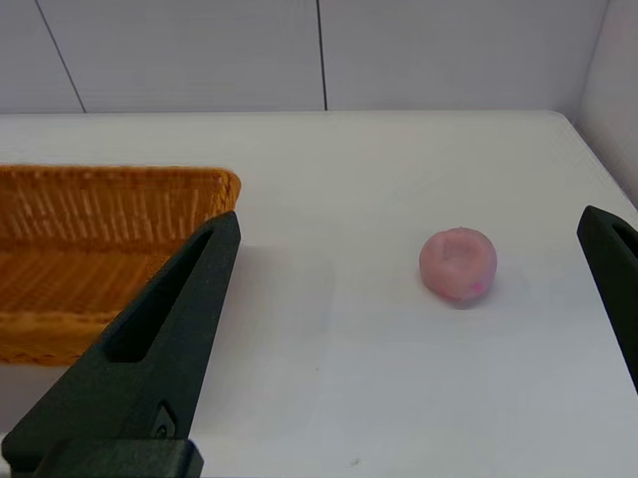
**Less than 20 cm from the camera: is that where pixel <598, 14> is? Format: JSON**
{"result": false}

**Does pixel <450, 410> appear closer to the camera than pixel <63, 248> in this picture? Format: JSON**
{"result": true}

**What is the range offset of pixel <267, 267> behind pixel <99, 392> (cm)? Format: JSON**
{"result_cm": 31.5}

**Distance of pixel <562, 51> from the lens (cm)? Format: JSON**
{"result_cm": 55.8}

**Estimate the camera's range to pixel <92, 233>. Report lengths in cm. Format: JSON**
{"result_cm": 42.9}

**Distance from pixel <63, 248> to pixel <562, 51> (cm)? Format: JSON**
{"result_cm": 62.7}

